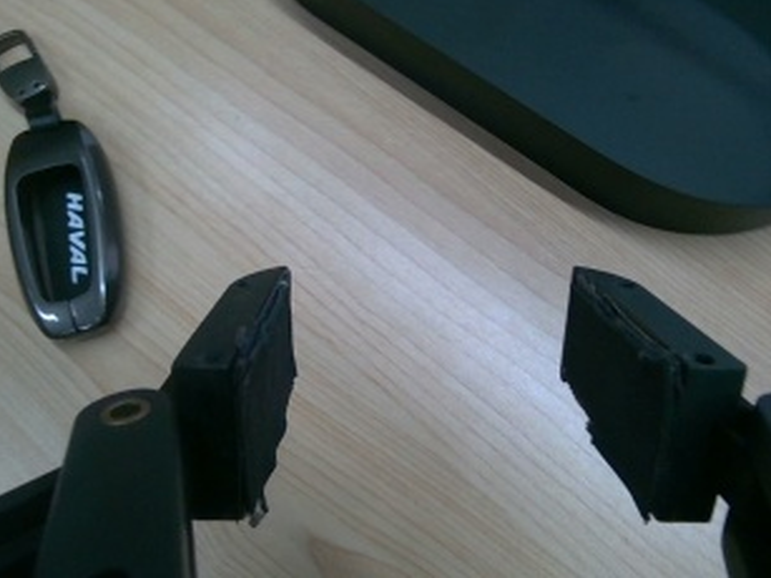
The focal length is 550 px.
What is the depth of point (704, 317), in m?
0.205
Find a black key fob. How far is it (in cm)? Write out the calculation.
Position in the image: (61, 199)
Edges: (6, 189), (105, 173)
Size in the image = √((105 - 6)² + (189 - 173)²) = 100 px
Actual size ≈ 3.7 cm
Depth = focal length · actual size / size in the image = 550 · 3.7 / 100 = 20.4 cm
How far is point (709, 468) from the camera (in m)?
0.070
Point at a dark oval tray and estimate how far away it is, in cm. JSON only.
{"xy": [706, 94], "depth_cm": 23.1}
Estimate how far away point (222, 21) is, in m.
0.250
